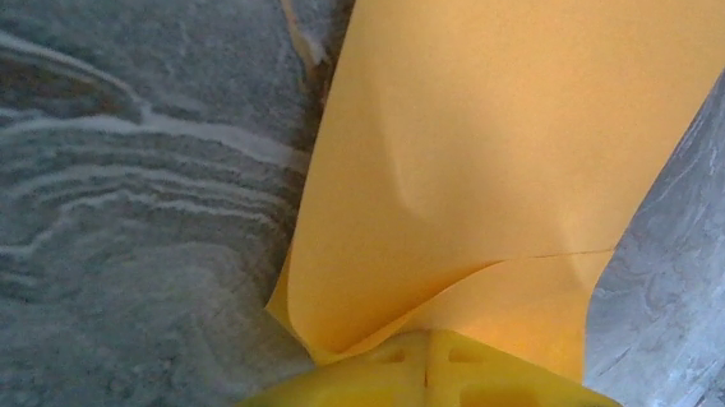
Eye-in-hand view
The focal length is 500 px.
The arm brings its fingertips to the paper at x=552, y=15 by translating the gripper 18 millimetres right, 61 millimetres up and 3 millimetres forward.
